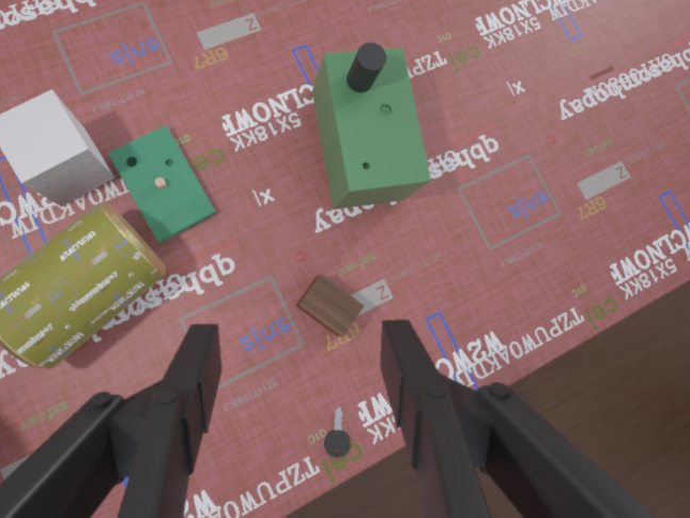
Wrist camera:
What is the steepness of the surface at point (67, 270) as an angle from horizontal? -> 3 degrees
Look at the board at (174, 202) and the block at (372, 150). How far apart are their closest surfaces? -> 104mm
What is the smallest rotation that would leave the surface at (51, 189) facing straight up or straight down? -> 90 degrees
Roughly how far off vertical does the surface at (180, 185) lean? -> 90 degrees
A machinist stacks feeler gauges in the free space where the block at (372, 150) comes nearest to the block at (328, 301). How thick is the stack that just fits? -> 63mm
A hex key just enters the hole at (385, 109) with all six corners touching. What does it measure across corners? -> 10mm
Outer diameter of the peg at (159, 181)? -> 8mm
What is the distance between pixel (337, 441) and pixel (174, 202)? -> 242mm
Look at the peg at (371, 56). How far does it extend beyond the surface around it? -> 37mm
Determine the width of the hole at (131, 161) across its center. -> 9mm
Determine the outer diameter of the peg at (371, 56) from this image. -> 22mm
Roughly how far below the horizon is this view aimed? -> 76 degrees
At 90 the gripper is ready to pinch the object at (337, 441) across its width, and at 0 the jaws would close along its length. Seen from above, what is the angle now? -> 87 degrees
